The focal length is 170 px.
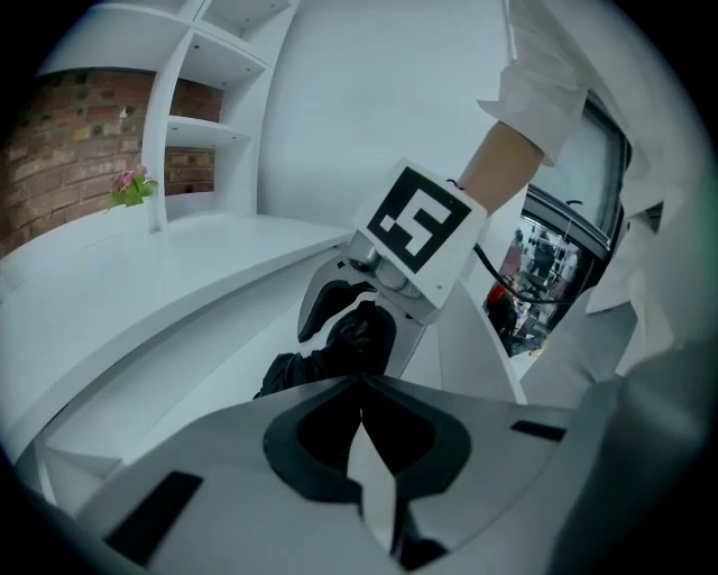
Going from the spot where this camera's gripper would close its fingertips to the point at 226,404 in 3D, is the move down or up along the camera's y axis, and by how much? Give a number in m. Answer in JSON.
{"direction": "down", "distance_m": 0.075}

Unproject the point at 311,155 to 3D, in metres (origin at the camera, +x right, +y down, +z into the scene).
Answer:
(-0.176, -0.504, 0.526)

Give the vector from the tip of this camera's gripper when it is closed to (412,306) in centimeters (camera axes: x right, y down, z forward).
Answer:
(3.7, -4.0, 2.6)

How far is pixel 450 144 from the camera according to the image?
0.388 metres

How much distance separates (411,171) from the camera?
0.099m

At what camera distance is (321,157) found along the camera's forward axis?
522 millimetres

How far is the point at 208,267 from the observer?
0.127 m

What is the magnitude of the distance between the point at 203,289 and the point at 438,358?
1.051ft

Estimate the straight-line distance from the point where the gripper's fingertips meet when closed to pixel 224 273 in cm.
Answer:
14.1

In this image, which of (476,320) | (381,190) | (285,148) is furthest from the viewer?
(285,148)

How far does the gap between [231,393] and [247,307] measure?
0.108 m

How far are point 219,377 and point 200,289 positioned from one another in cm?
13.7

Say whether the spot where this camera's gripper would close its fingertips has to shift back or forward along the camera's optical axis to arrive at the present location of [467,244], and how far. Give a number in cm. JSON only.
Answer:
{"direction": "back", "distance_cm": 2.2}

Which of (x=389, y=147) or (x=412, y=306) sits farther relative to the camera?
(x=389, y=147)

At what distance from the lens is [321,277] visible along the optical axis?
0.204 meters

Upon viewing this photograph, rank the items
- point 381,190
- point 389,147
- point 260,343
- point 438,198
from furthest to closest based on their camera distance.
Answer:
point 389,147 → point 260,343 → point 381,190 → point 438,198

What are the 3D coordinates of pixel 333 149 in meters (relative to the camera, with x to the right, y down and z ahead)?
(-0.087, -0.497, 0.498)

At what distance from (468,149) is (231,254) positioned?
65.4 centimetres

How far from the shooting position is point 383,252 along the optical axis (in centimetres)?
11.9

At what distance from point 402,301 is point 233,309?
188mm

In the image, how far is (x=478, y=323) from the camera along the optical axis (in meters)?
0.174

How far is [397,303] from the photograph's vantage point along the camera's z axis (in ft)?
0.464

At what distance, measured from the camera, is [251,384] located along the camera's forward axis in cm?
17.0

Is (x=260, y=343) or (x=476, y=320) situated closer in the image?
(x=476, y=320)

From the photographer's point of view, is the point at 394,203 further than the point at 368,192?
No

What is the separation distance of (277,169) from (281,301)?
652 mm

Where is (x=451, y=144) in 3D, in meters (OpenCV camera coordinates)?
(0.286, -0.448, 0.387)
